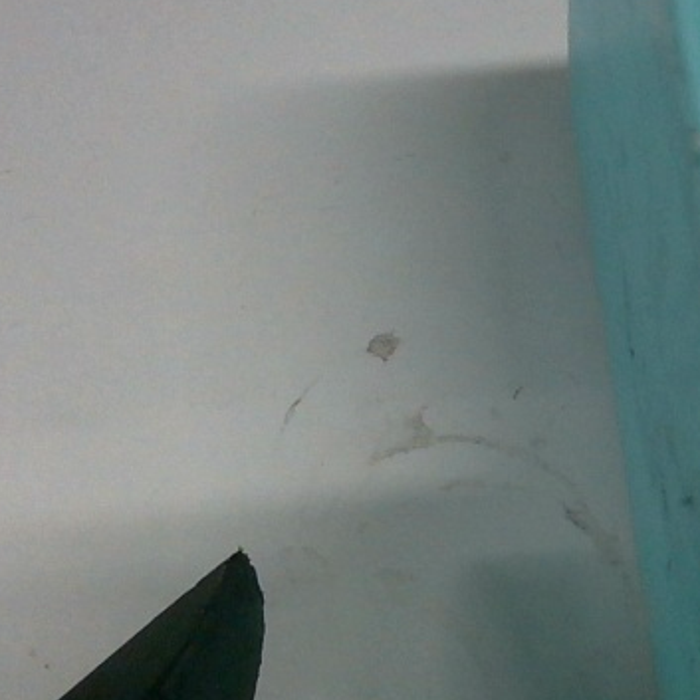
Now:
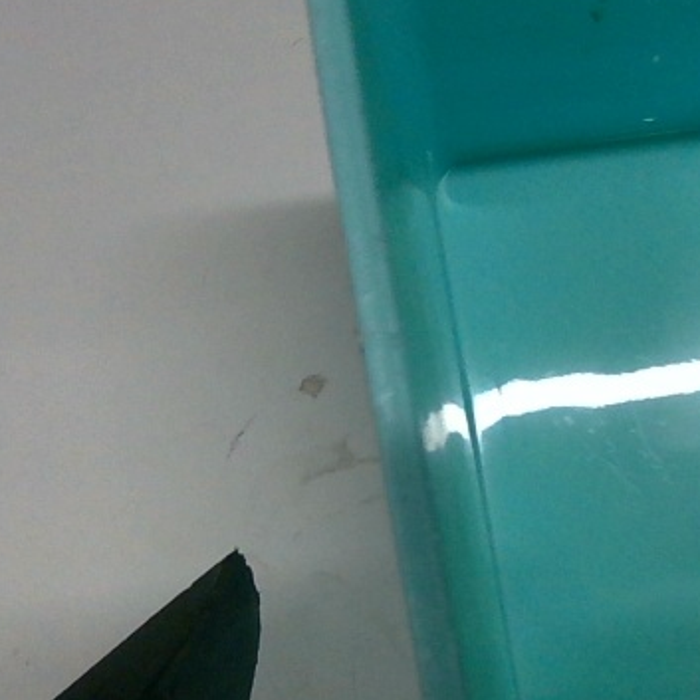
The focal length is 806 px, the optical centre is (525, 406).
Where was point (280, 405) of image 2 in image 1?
[344, 369]
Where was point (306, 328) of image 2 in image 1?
[376, 277]
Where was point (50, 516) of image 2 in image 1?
[75, 492]
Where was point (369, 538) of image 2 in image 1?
[449, 532]
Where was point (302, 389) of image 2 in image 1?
[370, 351]
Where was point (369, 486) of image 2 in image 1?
[450, 470]
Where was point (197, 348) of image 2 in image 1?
[247, 297]
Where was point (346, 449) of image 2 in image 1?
[422, 424]
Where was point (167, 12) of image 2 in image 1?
out of view
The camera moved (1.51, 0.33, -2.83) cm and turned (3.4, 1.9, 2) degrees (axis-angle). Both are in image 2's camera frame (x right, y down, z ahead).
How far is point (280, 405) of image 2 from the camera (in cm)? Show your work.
In image 1: (344, 369)
Lens distortion: small
With the camera's turn undone = (344, 369) rotated by (-3.4, -1.9, -2) degrees = (315, 424)
Disparity in x = 315 - 280 = 35 px
Pixels from centre = 315 - 525 = -210 px
Depth = (focal length * move right - pixels from centre * move ahead) / disparity = (806 * 1.51 - (-210) * (-2.83)) / 35 = (1217.06 - 594.3) / 35 = 622.76 / 35 = 17.8 cm
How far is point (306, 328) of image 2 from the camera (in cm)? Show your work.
In image 1: (376, 277)
Lens distortion: small
With the camera's turn undone = (376, 277) rotated by (-3.4, -1.9, -2) degrees = (346, 331)
Disparity in x = 346 - 306 = 40 px
Pixels from centre = 346 - 525 = -179 px
Depth = (focal length * move right - pixels from centre * move ahead) / disparity = (806 * 1.51 - (-179) * (-2.83)) / 40 = (1217.06 - 506.57) / 40 = 710.49 / 40 = 17.8 cm
